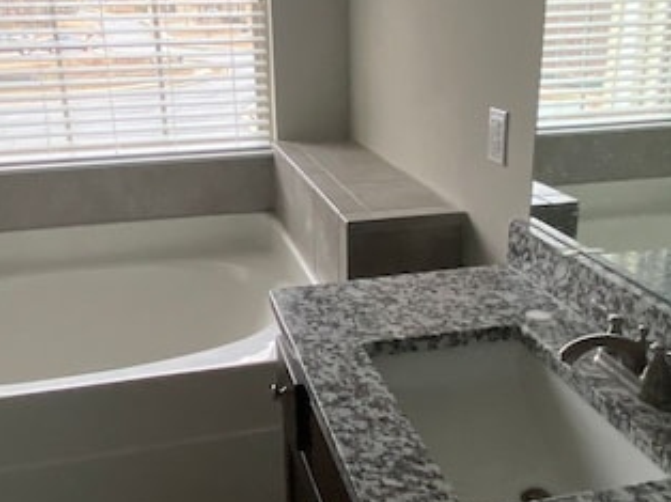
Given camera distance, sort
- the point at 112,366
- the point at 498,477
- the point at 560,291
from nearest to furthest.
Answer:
the point at 498,477 → the point at 560,291 → the point at 112,366

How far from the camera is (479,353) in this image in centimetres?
136

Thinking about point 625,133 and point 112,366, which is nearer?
point 625,133

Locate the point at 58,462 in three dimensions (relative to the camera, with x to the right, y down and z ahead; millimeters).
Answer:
(-727, 553, 1941)

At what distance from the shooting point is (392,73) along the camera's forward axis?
2467mm

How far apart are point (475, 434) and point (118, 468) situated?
1.11 meters

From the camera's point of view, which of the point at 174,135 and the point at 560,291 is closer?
the point at 560,291

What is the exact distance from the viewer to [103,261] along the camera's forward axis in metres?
2.96

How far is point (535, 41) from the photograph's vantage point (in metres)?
1.53

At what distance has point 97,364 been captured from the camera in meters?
2.78

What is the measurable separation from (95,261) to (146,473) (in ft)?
3.89

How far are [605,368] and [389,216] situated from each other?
2.82 feet

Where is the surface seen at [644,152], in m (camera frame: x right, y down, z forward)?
(0.56, -0.18, 1.34)

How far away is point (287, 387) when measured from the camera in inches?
56.9

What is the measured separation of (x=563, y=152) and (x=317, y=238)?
3.35ft

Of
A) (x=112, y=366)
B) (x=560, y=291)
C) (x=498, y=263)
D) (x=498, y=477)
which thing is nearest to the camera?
(x=498, y=477)

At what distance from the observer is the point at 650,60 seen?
4.28 ft

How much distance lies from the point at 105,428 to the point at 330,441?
1066 millimetres

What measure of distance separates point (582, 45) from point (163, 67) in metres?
1.85

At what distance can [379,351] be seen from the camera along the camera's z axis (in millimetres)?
1297

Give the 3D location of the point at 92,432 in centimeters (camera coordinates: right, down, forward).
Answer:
(-64, 47, 194)

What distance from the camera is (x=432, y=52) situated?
2079mm

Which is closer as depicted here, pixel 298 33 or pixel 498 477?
pixel 498 477
